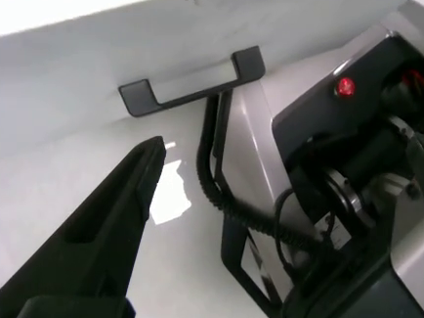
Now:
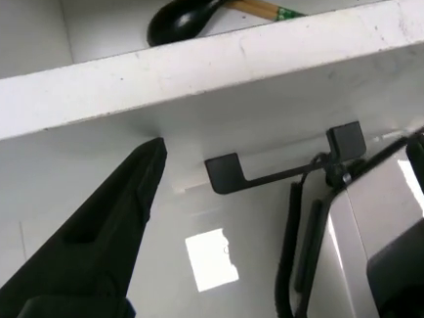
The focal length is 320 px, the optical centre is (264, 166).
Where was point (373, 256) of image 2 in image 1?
[278, 118]
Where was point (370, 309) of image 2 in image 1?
[277, 163]
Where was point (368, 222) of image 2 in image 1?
[273, 88]
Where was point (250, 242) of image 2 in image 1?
[177, 133]
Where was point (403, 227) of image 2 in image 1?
[305, 92]
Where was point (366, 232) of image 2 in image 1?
[272, 96]
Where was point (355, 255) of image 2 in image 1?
[261, 117]
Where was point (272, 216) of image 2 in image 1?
[197, 108]
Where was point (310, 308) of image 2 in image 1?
[226, 169]
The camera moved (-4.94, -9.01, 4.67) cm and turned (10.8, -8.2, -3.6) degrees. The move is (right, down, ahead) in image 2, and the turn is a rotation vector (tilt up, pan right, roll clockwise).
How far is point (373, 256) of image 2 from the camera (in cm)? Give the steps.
In image 1: (278, 118)
Lens distortion: small
Without the rotation = (278, 118) rotated by (-10.8, 8.2, 3.6) degrees = (325, 181)
Shift in y = 181 − 256 = -75 px
Pixels from centre = 181 − 166 = 15 px
Depth = (focal length × move down − pixels from centre × move ahead) ÷ shift = (320 × (-9.01) − 15 × 4.67) ÷ (-75) = (-2883.2 − 70.05) ÷ (-75) = -2953.25 ÷ (-75) = 39.4 cm
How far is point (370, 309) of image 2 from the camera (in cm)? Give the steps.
In image 1: (277, 163)
Lens distortion: small
Without the rotation = (277, 163) rotated by (-10.8, 8.2, 3.6) degrees = (322, 227)
Shift in y = 227 − 309 = -82 px
Pixels from centre = 227 − 166 = 61 px
Depth = (focal length × move down − pixels from centre × move ahead) ÷ shift = (320 × (-9.01) − 61 × 4.67) ÷ (-82) = (-2883.2 − 284.87) ÷ (-82) = -3168.07 ÷ (-82) = 38.6 cm
